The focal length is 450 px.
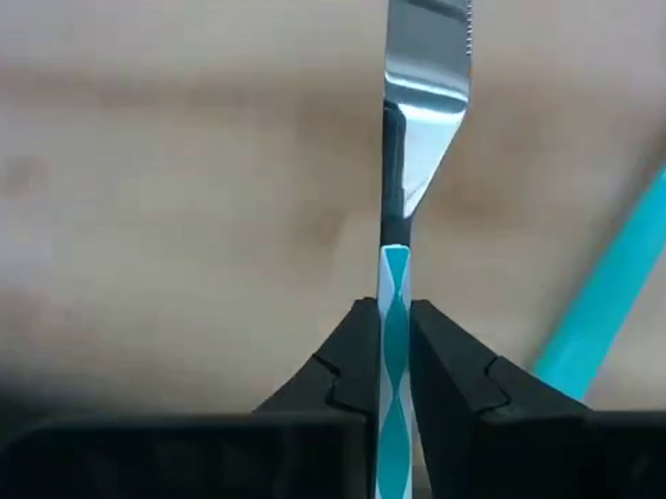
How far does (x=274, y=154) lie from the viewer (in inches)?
7.21

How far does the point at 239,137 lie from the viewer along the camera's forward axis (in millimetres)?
185

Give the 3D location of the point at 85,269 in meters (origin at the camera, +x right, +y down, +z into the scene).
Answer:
(-0.113, 0.009, 0.213)

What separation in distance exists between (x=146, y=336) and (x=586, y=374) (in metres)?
0.19

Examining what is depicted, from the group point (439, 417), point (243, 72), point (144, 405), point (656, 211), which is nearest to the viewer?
point (439, 417)

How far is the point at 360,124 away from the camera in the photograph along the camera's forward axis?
0.17 metres

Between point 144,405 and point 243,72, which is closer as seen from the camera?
point 243,72

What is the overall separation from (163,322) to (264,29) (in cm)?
13.2

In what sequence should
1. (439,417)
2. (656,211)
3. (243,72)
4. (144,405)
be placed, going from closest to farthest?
(439,417), (656,211), (243,72), (144,405)

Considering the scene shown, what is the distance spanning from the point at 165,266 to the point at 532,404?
17.6 centimetres

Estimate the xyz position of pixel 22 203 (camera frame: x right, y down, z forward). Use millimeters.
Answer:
(-142, -21, 215)

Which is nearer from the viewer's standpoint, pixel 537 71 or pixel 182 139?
pixel 537 71

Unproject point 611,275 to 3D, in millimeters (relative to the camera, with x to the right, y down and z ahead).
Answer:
(103, 9, 160)

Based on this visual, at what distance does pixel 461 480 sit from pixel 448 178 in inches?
4.76

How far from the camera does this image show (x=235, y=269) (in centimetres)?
19.6

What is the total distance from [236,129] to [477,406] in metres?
0.15

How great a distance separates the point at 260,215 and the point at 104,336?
0.10m

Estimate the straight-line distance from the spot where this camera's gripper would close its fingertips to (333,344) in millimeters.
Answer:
33

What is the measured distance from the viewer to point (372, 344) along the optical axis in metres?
0.08

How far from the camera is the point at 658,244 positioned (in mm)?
154

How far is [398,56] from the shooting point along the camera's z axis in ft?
0.33

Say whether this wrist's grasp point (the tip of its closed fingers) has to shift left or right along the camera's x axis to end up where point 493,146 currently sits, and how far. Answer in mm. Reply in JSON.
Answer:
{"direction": "right", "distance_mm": 42}

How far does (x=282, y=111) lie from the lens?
18.0cm

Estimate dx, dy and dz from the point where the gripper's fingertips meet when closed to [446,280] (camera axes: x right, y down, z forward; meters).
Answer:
(0.027, -0.006, 0.067)

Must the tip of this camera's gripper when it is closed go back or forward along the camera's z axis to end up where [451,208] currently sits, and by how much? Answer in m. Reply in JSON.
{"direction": "forward", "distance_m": 0.062}

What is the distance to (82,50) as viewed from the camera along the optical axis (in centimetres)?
19.5

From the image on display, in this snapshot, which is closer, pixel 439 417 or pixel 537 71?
pixel 439 417
